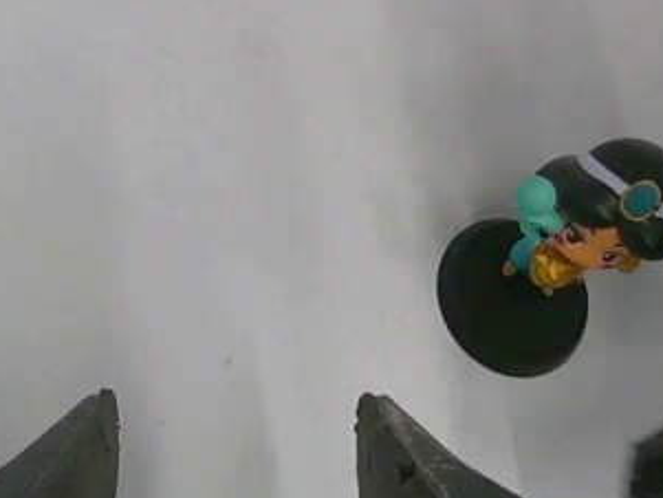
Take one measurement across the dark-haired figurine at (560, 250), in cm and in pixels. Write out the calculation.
Physical span ~ 7.1 cm
Opposite edges: (463, 348), (662, 149)
Span in pixels = sqrt((662 - 463)**2 + (348 - 149)**2) = 281 px
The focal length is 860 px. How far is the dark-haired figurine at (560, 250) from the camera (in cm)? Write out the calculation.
Depth = focal length * physical span / span in pixels = 860 * 7.1 / 281 = 21.7 cm
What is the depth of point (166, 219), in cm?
22.8
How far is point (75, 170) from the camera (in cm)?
22.6
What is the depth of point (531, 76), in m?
0.268
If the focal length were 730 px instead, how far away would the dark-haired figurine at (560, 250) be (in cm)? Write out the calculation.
Depth = focal length * physical span / span in pixels = 730 * 7.1 / 281 = 18.4 cm
